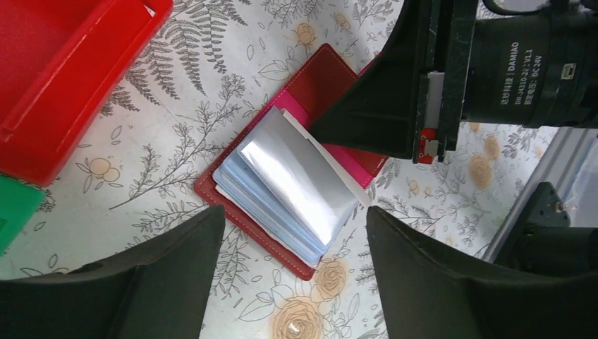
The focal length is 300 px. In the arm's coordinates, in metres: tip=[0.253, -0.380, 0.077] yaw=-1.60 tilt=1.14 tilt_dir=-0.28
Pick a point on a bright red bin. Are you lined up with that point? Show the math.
Bright red bin: pixel (73, 42)
Where the gripper would land if lowered straight down: (253, 217)
Error right in the image ~ -0.102 m
Error up in the image ~ 0.073 m
Image right, in the arm's axes = (cos(yaw), sin(yaw)) = (cos(-1.60), sin(-1.60)) = (-0.029, -1.000)
Image up, in the arm's axes = (-sin(yaw), cos(yaw)) = (1.000, -0.029)
Move = error right * image right + error up * image up = -0.102 * (-0.029, -1.000) + 0.073 * (1.000, -0.029) = (0.076, 0.100) m
Goal = tip + move = (0.253, -0.380) + (0.076, 0.100) = (0.329, -0.280) m
Length of the move = sqrt(0.076**2 + 0.100**2) = 0.126 m
Lined up (within 0.02 m)? 0.126 >= 0.02, so no
